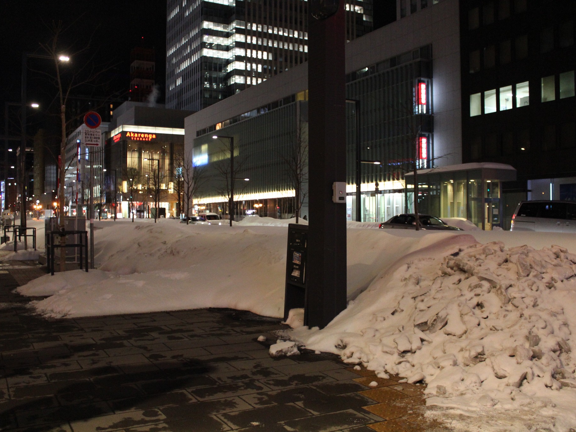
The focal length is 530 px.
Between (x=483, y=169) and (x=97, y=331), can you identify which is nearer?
(x=97, y=331)

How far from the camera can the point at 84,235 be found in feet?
57.6

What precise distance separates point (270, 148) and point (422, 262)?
219ft

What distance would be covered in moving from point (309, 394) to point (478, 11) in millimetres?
46549

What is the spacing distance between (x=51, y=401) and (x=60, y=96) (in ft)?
37.8

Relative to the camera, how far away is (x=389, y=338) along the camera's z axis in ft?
21.5

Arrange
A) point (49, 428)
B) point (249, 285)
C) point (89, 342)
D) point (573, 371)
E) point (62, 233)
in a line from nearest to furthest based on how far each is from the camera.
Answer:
point (49, 428), point (573, 371), point (89, 342), point (249, 285), point (62, 233)

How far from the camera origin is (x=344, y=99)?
799 centimetres

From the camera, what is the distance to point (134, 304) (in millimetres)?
10083

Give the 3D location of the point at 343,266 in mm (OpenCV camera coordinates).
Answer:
(845, 765, 8017)

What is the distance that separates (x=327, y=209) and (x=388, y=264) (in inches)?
94.4

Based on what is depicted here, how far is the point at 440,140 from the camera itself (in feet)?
158

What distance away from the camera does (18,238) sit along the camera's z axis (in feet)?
101

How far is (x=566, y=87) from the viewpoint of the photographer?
125ft

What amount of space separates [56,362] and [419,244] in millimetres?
6517

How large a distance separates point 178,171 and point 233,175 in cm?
2474

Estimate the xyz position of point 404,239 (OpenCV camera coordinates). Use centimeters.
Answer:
(239, 49, 1082)

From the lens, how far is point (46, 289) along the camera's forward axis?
12017 mm

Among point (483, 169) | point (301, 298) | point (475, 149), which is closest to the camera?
point (301, 298)

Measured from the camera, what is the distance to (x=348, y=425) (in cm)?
447

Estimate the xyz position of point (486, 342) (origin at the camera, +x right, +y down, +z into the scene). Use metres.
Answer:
(2.16, 1.38, 5.75)

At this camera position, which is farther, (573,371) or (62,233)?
(62,233)
